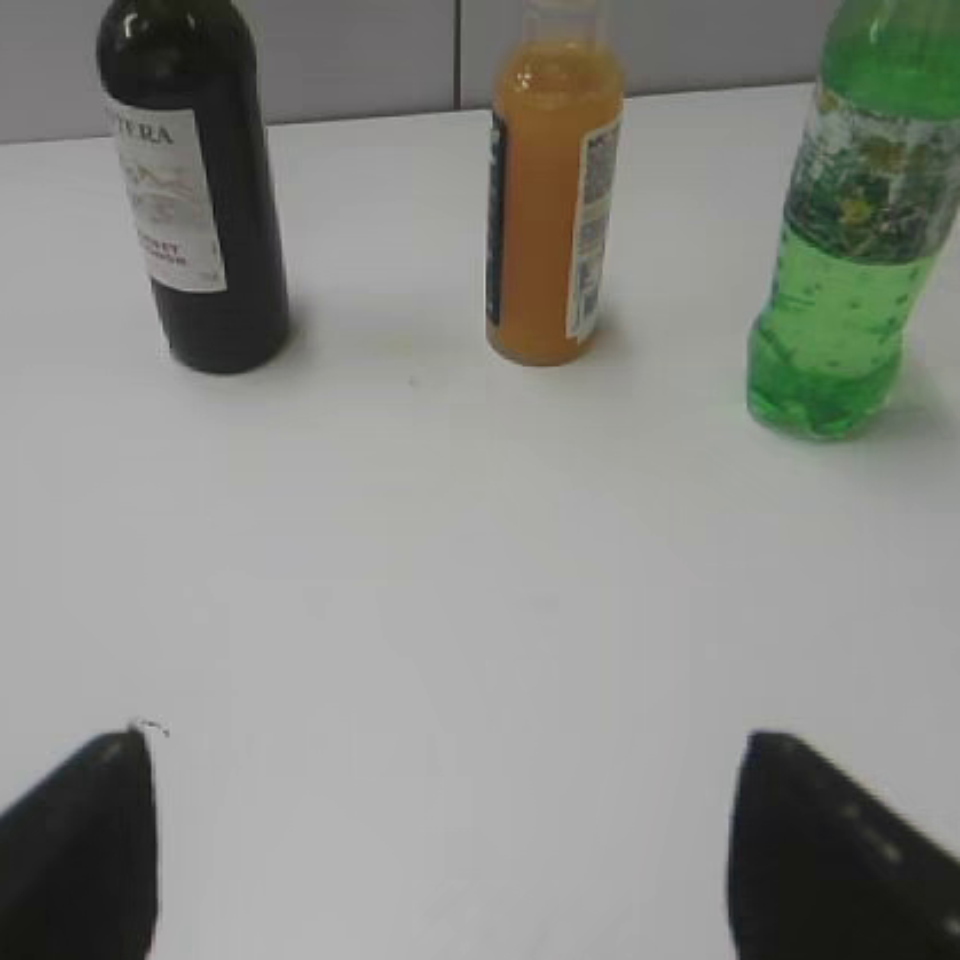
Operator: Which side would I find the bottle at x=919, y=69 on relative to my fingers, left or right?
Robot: Right.
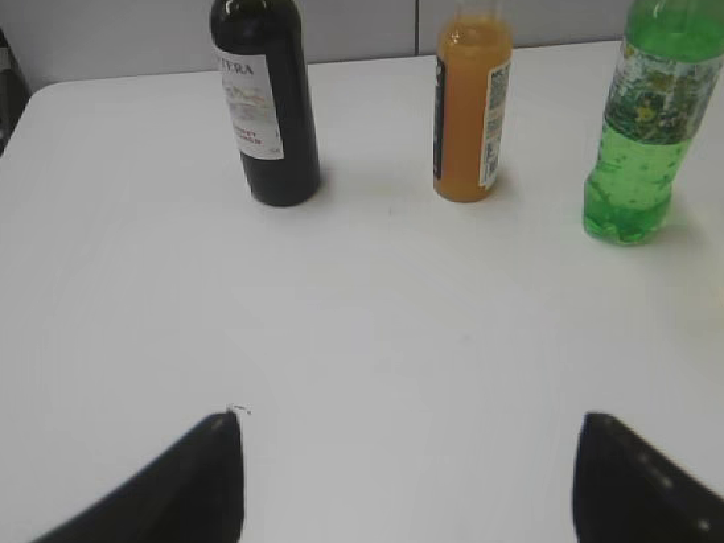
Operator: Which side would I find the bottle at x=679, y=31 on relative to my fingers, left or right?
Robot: Right.
